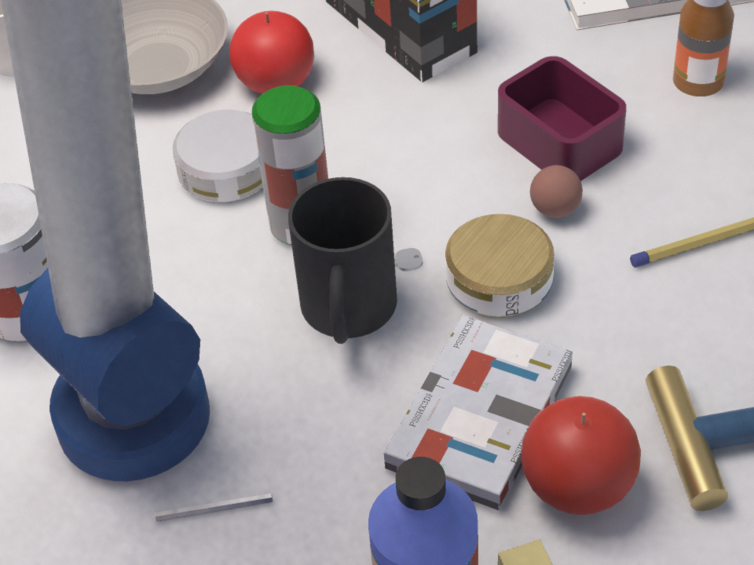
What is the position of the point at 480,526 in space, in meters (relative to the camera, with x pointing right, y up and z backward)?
(0.072, -0.171, -1.085)

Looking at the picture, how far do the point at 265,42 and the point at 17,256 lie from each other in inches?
12.61

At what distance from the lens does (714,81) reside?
1.352 meters

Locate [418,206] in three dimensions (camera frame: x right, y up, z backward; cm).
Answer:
(3.4, 6.3, -129.3)

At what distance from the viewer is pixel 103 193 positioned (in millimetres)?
953

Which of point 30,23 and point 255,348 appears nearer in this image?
point 30,23

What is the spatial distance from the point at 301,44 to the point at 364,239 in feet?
0.738

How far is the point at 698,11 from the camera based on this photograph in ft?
4.277

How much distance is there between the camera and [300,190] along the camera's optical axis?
1.218m

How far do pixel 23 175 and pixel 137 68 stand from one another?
15.6cm

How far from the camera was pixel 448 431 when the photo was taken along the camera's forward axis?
3.656 feet

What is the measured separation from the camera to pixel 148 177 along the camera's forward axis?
4.373ft

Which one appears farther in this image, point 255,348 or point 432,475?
point 255,348

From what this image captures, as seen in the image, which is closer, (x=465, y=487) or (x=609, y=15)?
(x=465, y=487)

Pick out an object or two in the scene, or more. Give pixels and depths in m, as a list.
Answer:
- mug (347, 273): 1.147 m

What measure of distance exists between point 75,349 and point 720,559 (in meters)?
0.461

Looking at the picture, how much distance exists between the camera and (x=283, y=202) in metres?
1.229

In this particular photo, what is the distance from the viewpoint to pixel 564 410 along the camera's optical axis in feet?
3.467
